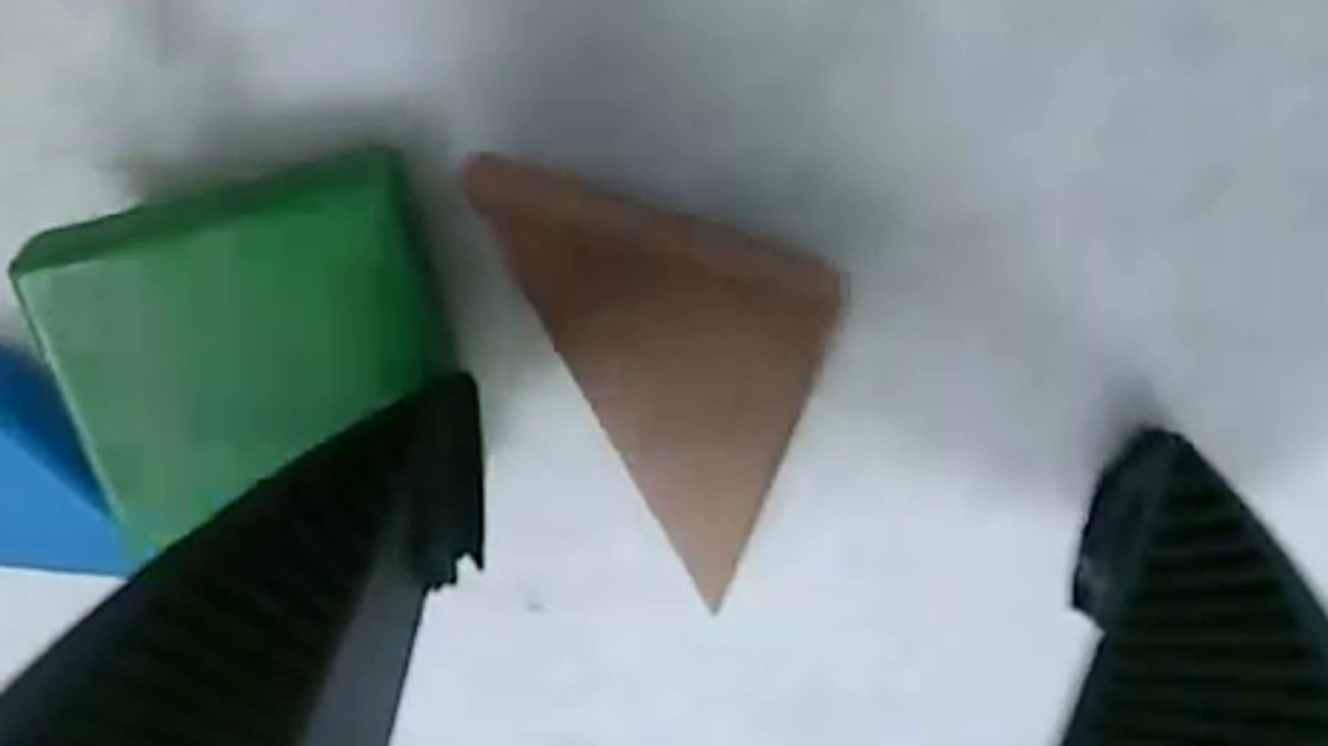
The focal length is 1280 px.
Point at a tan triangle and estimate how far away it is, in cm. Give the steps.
Pixel: (689, 327)
Endpoints: (584, 390), (811, 257)
Size in pixels = sqrt((811 - 584)^2 + (390 - 257)^2) = 263 px
Actual size: about 2.6 cm
Depth = focal length * actual size / size in pixels = 1280 * 2.6 / 263 = 12.7 cm
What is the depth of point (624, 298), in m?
0.12
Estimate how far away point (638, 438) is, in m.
0.13
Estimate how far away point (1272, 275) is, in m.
0.11
